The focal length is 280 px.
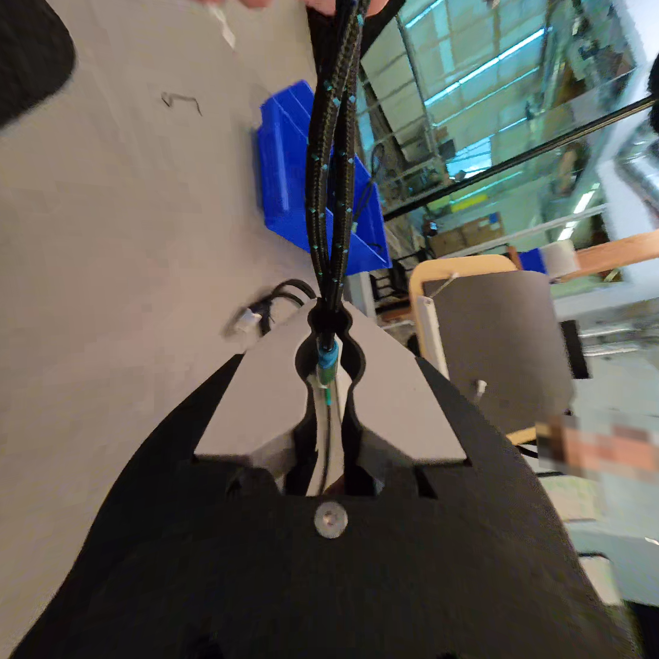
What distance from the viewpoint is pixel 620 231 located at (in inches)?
119.46

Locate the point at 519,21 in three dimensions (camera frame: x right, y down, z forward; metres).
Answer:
(2.859, -4.628, 4.154)

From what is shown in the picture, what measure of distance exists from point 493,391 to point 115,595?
0.543 metres

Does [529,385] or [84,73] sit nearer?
[84,73]

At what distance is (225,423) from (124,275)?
0.765 ft

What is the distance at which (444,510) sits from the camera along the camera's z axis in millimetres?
51

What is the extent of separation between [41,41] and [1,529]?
334mm

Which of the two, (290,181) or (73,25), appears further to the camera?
(290,181)

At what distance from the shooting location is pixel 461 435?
0.069m

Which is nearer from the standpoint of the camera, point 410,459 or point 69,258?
point 410,459

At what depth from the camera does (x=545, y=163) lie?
4539mm

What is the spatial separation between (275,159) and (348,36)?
1.270 ft

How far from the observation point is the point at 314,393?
1.432ft

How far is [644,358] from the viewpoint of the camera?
10.889 feet

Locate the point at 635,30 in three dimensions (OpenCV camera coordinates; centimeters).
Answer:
(238.4, -233.3, 215.4)

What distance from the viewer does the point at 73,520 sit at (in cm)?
17.8

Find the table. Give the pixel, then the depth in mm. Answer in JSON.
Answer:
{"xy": [125, 214], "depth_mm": 249}

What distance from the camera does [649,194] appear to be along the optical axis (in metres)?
2.671
